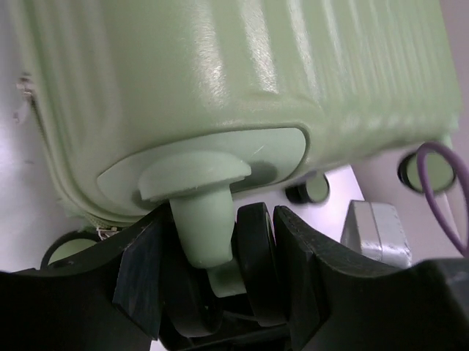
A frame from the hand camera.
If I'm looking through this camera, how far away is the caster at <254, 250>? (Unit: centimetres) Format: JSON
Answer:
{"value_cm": 11.5}
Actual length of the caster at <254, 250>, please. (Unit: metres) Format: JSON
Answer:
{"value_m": 0.054}
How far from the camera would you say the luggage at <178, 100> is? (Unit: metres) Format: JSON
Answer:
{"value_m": 0.101}
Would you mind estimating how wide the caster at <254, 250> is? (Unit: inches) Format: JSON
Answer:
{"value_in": 0.6}
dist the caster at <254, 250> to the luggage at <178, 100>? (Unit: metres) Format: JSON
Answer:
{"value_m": 0.067}
